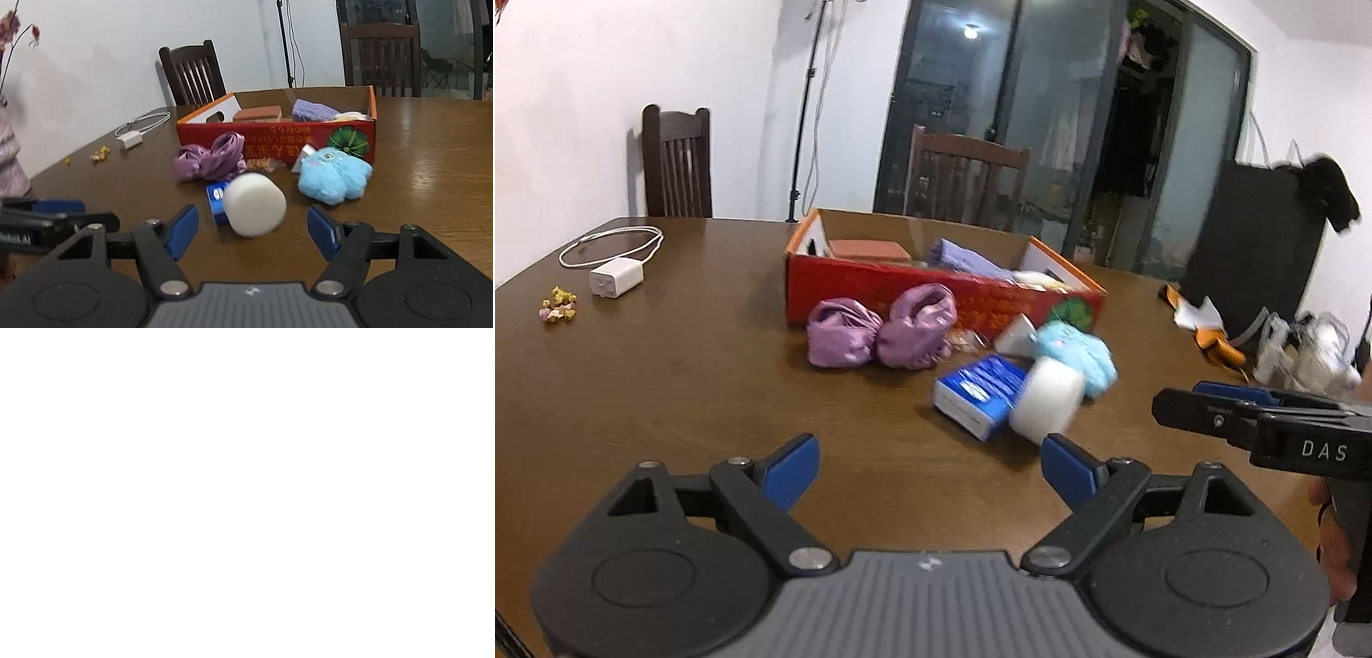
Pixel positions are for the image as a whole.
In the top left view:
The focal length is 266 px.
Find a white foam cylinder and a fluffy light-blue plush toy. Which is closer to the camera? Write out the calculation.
White foam cylinder: at (255, 204), depth ~ 25.3 cm
Fluffy light-blue plush toy: at (335, 176), depth ~ 29.3 cm
Comparison: 25.3 < 29.3
Answer: white foam cylinder
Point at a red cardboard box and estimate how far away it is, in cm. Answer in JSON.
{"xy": [278, 136], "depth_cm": 38.2}
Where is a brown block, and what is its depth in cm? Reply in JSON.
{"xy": [258, 114], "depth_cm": 56.1}
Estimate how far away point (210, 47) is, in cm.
128.4
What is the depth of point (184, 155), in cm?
40.6
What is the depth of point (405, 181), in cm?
30.3
